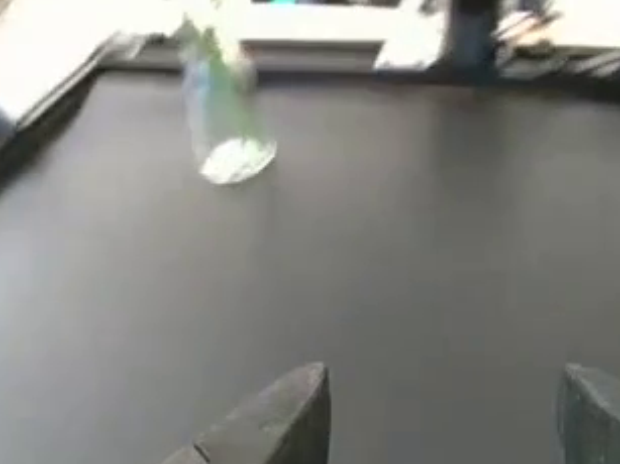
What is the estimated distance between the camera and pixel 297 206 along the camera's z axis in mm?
482

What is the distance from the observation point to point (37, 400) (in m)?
0.37

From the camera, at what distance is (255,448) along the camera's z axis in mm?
73

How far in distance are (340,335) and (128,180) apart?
0.25 m

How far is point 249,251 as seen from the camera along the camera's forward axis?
0.45 metres

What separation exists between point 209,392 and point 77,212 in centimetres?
21.5

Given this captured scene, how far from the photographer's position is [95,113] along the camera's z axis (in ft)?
2.07

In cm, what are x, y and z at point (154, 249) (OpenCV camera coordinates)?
(-10.5, 1.3, 46.5)

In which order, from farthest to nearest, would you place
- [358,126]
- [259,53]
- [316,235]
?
[259,53] → [358,126] → [316,235]

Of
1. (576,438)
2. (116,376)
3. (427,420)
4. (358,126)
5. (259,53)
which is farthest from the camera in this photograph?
(259,53)

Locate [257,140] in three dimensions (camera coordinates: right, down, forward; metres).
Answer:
(-0.039, -0.071, 0.527)

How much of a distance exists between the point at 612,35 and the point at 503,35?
0.406 feet

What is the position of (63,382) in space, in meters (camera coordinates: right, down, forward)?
(-0.137, 0.085, 0.381)

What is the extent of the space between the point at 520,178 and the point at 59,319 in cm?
32.7

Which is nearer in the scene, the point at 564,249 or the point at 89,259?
the point at 564,249

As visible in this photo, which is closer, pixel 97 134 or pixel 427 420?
pixel 427 420

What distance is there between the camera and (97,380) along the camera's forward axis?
37.8cm

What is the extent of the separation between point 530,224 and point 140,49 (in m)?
0.45

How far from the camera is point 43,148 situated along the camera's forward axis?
59.4cm

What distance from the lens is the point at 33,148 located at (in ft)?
1.95

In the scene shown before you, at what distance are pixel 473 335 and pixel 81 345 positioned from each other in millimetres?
230

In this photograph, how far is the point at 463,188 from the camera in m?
0.47

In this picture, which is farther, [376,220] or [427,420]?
[376,220]
